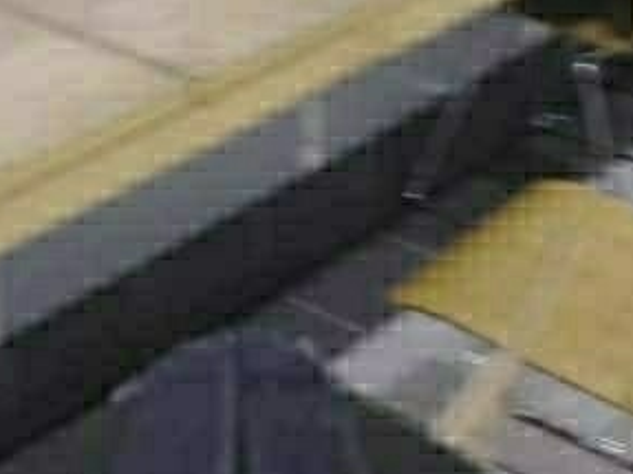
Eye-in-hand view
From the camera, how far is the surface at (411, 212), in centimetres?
247.0 centimetres
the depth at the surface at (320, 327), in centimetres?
231.6 centimetres
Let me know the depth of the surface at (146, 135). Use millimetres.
1340 millimetres
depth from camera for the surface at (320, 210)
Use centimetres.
233.6 centimetres
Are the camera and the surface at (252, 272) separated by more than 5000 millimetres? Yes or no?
no
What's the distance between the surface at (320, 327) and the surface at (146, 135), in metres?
1.017 metres
